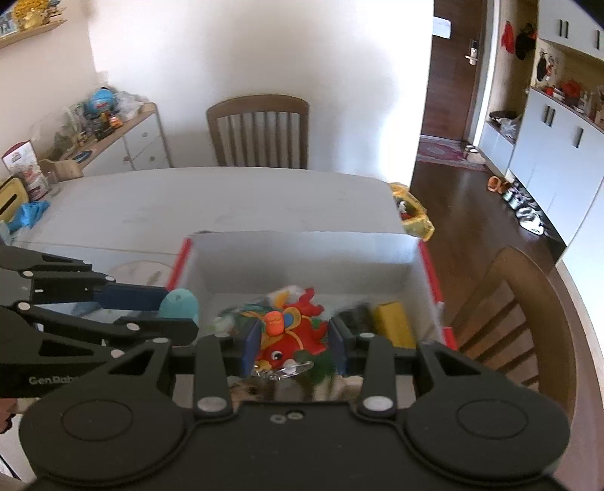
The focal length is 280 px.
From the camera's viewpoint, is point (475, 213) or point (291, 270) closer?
point (291, 270)

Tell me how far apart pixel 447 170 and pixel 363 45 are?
1.60 m

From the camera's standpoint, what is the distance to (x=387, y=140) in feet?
3.95

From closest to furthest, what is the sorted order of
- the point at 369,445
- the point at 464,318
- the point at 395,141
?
the point at 369,445, the point at 464,318, the point at 395,141

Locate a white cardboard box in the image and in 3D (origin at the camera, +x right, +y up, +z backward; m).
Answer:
(302, 249), at (0.008, 0.011, -0.336)

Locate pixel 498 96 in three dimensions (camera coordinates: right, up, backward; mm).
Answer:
(1987, 1585, -1884)

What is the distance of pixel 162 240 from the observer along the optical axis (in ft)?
1.61

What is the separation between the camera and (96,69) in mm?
958

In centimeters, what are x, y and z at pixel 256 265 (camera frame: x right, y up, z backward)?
(-5.0, -0.9, -35.5)

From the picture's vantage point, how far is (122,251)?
47.5 cm

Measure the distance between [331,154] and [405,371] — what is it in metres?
1.33

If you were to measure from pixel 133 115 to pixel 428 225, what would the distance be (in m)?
1.51

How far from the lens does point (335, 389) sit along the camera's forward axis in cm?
25.9

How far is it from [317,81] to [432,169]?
59.84 inches

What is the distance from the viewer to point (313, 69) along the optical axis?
100.4cm

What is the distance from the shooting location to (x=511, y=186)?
1808 mm

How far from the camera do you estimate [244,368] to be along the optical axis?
0.310ft

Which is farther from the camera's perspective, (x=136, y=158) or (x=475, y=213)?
(x=475, y=213)
